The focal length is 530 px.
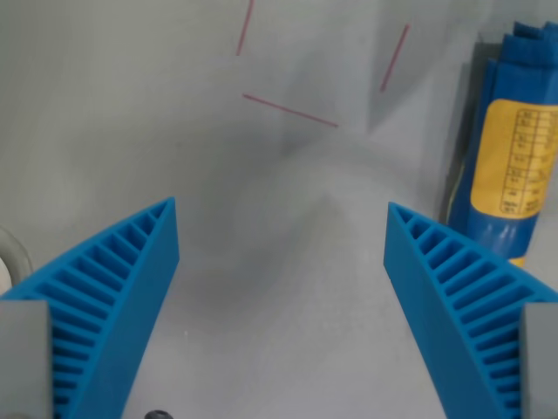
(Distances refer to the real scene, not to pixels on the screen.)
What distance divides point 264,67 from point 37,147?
4.42 inches

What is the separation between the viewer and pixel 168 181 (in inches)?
9.98

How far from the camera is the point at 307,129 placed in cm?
24.2

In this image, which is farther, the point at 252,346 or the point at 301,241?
the point at 252,346

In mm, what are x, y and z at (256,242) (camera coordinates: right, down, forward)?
(-13, 14, 267)

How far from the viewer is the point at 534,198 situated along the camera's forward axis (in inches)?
8.69

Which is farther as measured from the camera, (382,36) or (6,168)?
(6,168)

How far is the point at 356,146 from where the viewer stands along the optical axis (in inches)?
9.67

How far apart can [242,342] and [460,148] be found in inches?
6.05

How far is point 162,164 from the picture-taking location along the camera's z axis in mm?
250

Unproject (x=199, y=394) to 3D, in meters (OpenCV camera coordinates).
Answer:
(-0.048, 0.106, 0.311)

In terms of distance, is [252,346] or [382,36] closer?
[382,36]

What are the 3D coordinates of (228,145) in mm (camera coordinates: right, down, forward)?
(-25, -32, 246)

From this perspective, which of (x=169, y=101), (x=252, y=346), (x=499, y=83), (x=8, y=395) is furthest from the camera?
(x=252, y=346)

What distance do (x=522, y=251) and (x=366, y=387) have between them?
12.3 cm

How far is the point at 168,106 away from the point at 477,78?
0.449 feet

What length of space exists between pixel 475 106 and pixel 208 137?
121mm

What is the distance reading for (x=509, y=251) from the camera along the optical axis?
0.235 m

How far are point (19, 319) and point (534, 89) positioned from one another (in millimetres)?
191

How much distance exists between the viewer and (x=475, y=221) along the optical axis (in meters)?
0.232

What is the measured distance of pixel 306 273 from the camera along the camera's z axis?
0.275 metres

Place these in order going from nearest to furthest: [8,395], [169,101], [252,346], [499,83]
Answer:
[8,395]
[499,83]
[169,101]
[252,346]

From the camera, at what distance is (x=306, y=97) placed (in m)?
0.236
